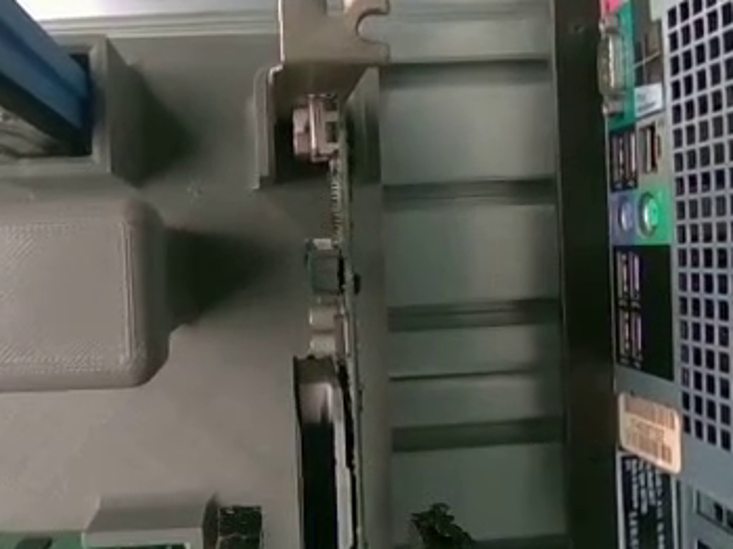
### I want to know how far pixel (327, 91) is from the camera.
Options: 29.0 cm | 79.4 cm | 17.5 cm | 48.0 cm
17.5 cm

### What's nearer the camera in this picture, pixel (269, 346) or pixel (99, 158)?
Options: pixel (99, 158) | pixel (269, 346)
pixel (99, 158)

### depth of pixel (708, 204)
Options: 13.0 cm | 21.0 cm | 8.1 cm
21.0 cm

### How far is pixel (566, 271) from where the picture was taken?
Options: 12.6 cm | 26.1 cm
26.1 cm

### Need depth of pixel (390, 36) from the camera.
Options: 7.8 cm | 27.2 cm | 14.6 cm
27.2 cm

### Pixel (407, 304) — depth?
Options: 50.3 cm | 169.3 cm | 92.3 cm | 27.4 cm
27.4 cm

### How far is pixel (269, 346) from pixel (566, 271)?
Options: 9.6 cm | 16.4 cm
9.6 cm

